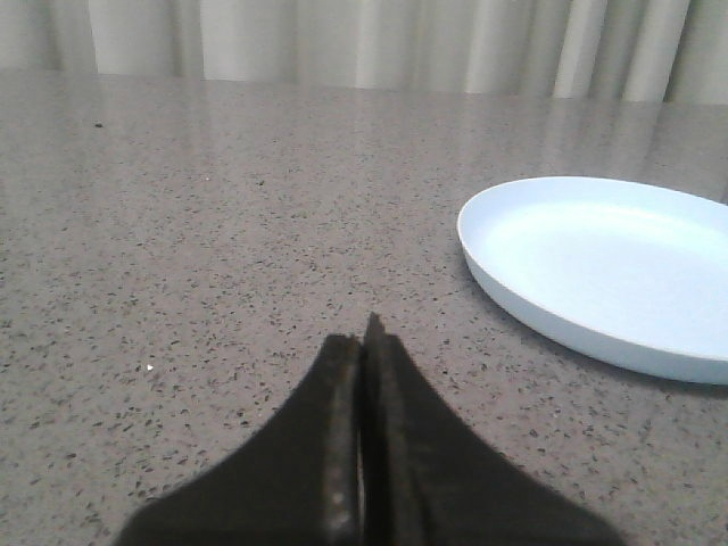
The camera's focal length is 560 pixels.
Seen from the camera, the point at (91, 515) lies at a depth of 160 millimetres.
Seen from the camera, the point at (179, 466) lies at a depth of 176 millimetres.
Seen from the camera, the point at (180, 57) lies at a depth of 691 millimetres.
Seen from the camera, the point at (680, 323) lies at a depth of 260 millimetres.
